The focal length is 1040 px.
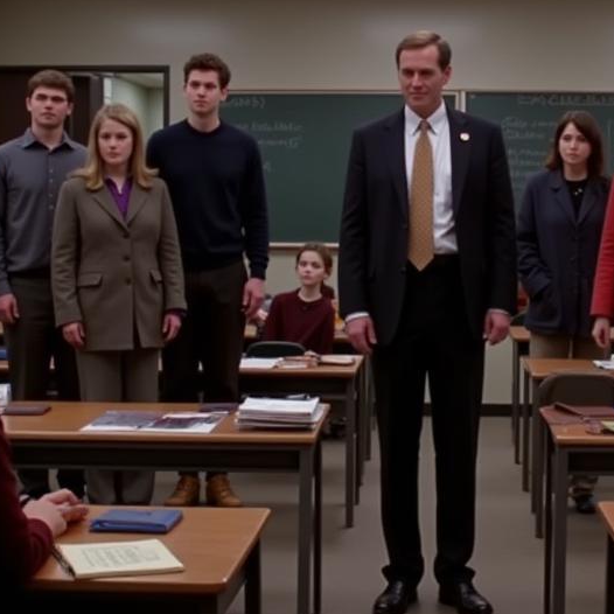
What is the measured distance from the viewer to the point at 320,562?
3.59 metres

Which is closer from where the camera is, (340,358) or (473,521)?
(473,521)

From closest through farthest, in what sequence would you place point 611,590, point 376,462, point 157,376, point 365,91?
point 611,590
point 157,376
point 376,462
point 365,91

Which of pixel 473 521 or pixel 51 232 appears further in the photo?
pixel 51 232

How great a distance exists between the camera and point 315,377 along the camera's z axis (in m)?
4.38

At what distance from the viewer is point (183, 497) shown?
4.25 meters

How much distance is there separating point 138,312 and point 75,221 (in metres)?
0.40

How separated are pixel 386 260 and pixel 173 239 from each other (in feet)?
3.28

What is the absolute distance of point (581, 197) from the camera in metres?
4.38

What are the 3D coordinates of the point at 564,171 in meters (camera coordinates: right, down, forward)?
(1.12, -0.59, 4.43)

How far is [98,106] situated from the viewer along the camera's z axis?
27.6 ft

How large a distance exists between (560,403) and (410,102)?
3.60 feet

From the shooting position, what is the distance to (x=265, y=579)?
3788mm

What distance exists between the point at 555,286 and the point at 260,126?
3.64 m

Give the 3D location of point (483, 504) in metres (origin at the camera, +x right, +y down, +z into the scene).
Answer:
(0.81, 0.90, 4.78)

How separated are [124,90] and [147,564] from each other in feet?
36.1

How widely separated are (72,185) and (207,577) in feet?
7.50

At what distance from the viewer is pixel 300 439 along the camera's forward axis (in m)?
2.81

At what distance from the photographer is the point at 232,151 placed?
13.6 feet

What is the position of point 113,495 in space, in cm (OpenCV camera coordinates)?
(-67, 66, 379)

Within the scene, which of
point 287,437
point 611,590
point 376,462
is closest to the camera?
point 611,590

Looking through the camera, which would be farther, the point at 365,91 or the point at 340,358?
the point at 365,91

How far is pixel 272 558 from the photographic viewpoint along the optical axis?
13.2 ft
